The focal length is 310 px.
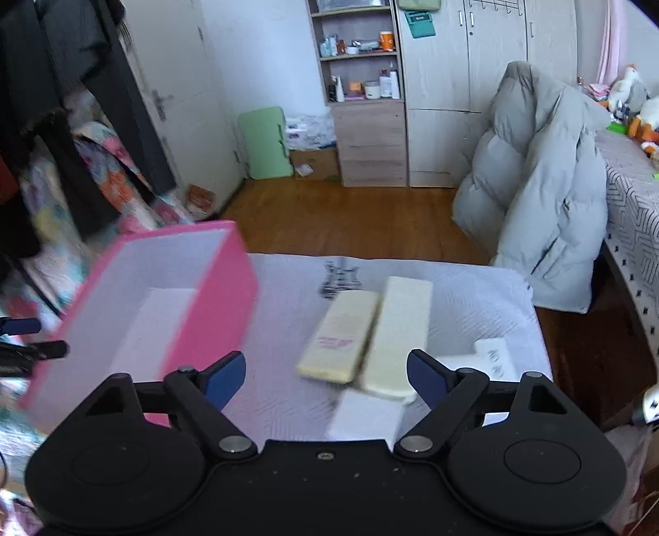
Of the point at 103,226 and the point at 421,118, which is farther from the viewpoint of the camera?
the point at 421,118

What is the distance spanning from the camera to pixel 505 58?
3.729 ft

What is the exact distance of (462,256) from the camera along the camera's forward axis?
1.42 m

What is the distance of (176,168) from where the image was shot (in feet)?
5.13

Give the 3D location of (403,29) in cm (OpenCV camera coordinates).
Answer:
(41.3, -138.6, 118.5)

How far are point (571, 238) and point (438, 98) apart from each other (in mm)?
1307

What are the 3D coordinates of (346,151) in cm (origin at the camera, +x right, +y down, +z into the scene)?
(12.9, -87.0, 186.1)

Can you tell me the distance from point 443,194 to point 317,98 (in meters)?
1.09

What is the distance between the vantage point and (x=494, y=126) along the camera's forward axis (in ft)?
2.34

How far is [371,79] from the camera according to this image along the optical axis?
1634mm

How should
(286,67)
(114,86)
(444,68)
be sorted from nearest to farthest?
1. (114,86)
2. (444,68)
3. (286,67)

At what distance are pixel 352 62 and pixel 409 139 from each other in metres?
0.63

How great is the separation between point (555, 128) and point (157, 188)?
1105 mm

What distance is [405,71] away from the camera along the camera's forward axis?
1379mm

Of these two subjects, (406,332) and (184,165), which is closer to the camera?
(406,332)

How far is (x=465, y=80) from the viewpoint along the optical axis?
4.313 ft

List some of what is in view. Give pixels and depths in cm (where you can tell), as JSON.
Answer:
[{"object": "patterned table", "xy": [634, 198]}, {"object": "grey puffer jacket", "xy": [543, 198], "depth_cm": 52.0}]

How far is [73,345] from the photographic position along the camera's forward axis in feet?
0.91
